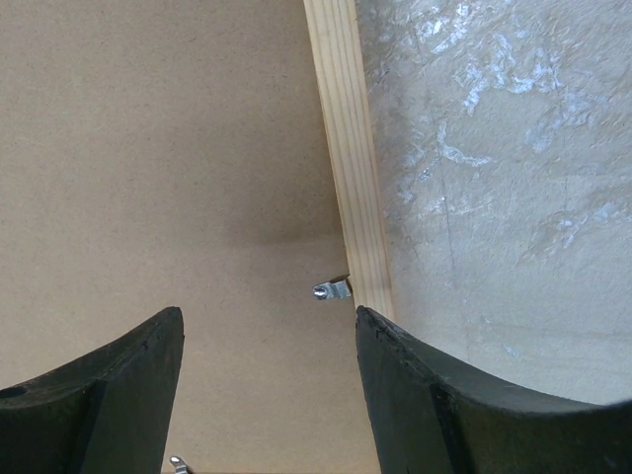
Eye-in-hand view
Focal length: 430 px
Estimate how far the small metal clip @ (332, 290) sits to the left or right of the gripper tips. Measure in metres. About 0.027 m to the right.
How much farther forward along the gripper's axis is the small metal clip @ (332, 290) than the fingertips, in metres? 0.029 m in the pointing direction.
